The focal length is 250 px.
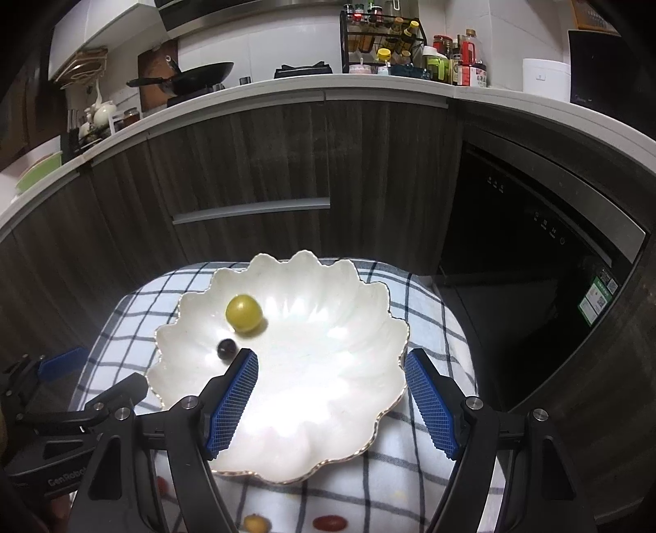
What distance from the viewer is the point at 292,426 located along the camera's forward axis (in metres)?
0.227

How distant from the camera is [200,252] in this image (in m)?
0.889

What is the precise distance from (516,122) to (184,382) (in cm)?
71.9

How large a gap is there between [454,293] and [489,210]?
34.0 cm

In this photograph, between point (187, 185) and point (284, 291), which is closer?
point (284, 291)

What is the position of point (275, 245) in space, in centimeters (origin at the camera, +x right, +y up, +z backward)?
(-20.1, 13.0, -88.2)

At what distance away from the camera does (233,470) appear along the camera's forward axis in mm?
149

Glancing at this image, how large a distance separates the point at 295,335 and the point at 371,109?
626 mm

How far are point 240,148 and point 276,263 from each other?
51.5cm

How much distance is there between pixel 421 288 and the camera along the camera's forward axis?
37.4 cm

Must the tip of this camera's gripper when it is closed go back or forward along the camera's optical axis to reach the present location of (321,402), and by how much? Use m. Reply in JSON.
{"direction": "forward", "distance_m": 0.118}

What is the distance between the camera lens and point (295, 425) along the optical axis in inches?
8.97

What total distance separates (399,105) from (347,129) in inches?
6.69

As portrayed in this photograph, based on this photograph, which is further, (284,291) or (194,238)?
(194,238)

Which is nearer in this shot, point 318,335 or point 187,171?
point 318,335

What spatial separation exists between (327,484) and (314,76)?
790mm

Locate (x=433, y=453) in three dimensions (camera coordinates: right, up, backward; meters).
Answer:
(0.101, -0.169, -0.193)

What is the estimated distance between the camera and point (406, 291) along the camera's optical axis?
0.366 meters

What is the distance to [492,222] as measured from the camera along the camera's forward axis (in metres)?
0.521

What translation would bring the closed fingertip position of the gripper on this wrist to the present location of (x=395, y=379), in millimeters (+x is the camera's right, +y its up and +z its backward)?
(56, -51, -81)

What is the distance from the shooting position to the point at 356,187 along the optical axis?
2.445 feet

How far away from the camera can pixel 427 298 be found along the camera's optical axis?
1.172 feet

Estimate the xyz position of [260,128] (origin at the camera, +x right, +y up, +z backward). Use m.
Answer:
(-0.204, 0.440, -0.608)

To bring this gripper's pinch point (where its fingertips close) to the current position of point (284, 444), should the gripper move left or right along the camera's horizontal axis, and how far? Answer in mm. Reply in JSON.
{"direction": "left", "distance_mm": 48}

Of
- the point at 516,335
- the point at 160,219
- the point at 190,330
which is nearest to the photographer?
the point at 190,330

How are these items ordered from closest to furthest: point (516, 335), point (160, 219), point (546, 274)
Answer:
point (546, 274) → point (516, 335) → point (160, 219)

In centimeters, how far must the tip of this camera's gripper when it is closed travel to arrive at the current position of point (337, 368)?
16.3
